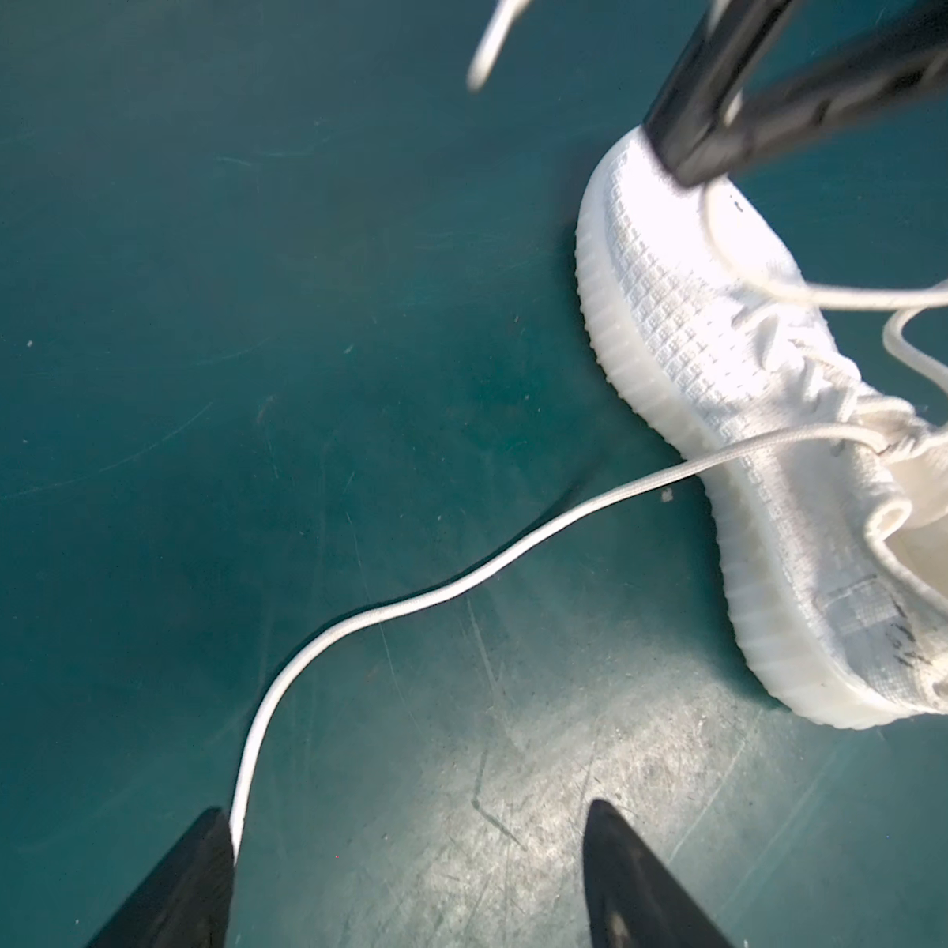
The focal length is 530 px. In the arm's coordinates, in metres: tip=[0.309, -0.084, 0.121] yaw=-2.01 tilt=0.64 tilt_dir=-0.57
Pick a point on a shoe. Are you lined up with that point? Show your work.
Shoe: pixel (907, 603)
Where the gripper would land if lowered straight down: (369, 706)
Offset right in the image ≈ 0.159 m
Offset up in the image ≈ 0.035 m
Image right, in the arm's axes = (cos(yaw), sin(yaw)) = (cos(-2.01), sin(-2.01)) = (-0.425, -0.905)
Image up, in the arm's axes = (-sin(yaw), cos(yaw)) = (0.905, -0.425)
Move = offset right * image right + offset up * image up = 0.159 * (-0.425, -0.905) + 0.035 * (0.905, -0.425) = (-0.036, -0.159) m
Target = tip + move = (0.309, -0.084) + (-0.036, -0.159) = (0.273, -0.243) m
Length of the move = sqrt((-0.036)^2 + (-0.159)^2) = 0.163 m
Lined up (within 0.02 m)? 0.163 >= 0.02, so no
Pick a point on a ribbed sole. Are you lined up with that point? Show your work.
Ribbed sole: pixel (802, 676)
Where the gripper would land if lowered straight down: (369, 706)
Offset right in the image ≈ 0.160 m
Offset up in the image ≈ 0.011 m
Image right, in the arm's axes = (cos(yaw), sin(yaw)) = (cos(-2.01), sin(-2.01)) = (-0.425, -0.905)
Image up, in the arm's axes = (-sin(yaw), cos(yaw)) = (0.905, -0.425)
Move = offset right * image right + offset up * image up = 0.160 * (-0.425, -0.905) + 0.011 * (0.905, -0.425) = (-0.058, -0.149) m
Target = tip + move = (0.309, -0.084) + (-0.058, -0.149) = (0.251, -0.233) m
Length of the move = sqrt((-0.058)^2 + (-0.149)^2) = 0.160 m
Lined up (within 0.02 m)? 0.160 >= 0.02, so no
